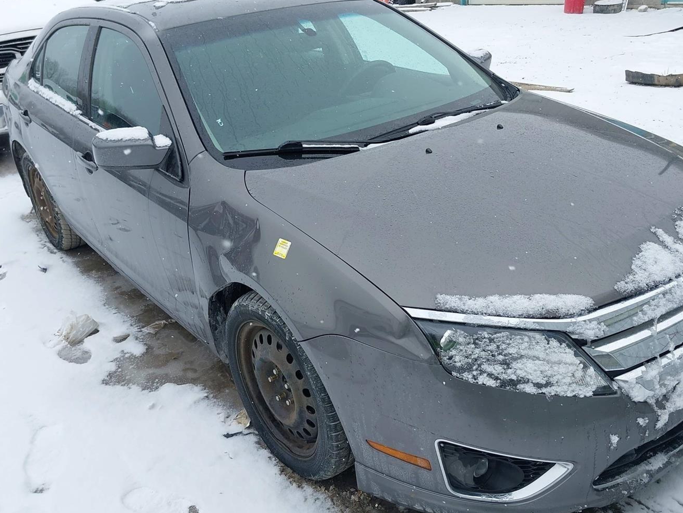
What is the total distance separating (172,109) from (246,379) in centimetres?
115

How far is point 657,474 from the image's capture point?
1841 mm

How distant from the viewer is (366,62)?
3.08 metres

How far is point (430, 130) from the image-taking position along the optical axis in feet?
8.60

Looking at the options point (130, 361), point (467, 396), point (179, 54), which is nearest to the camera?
point (467, 396)

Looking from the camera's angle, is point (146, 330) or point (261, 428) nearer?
point (261, 428)

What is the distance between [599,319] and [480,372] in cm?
36

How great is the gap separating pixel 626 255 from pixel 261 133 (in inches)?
57.6

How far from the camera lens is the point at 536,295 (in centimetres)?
171

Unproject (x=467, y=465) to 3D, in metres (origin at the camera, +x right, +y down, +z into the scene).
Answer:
(0.37, 0.61, 1.77)

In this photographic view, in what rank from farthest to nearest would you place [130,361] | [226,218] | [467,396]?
[130,361] > [226,218] > [467,396]

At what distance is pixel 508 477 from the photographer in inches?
70.0

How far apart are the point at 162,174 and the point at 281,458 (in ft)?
4.16

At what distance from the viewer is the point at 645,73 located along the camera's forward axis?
705 centimetres

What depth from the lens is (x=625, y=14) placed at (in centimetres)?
1267

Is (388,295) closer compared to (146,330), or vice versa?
(388,295)

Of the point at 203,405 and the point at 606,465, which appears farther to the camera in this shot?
the point at 203,405

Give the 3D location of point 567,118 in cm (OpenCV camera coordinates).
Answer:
(105, -64, 283)

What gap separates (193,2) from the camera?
3121 millimetres

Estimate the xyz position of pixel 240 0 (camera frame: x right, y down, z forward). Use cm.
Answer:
(-51, -130, 314)

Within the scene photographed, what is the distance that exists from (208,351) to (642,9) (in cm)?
1309

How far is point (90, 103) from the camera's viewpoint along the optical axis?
3297mm

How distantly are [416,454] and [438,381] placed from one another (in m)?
0.27
